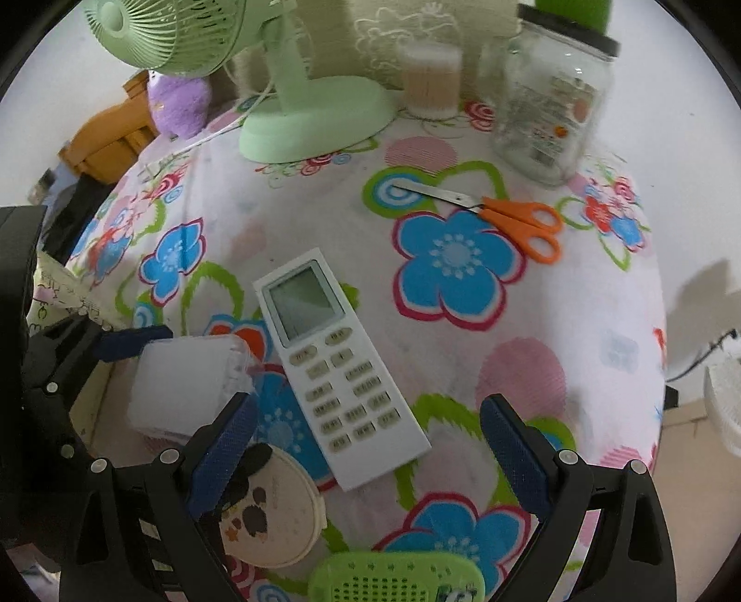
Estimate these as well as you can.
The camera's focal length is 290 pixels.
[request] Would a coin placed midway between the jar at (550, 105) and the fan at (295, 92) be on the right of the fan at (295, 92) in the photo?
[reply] yes
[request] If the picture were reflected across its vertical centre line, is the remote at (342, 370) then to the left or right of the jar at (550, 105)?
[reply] right
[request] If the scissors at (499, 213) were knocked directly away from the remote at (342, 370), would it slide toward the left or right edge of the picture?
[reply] right
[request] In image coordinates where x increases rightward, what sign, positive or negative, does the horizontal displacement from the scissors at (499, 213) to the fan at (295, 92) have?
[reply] negative
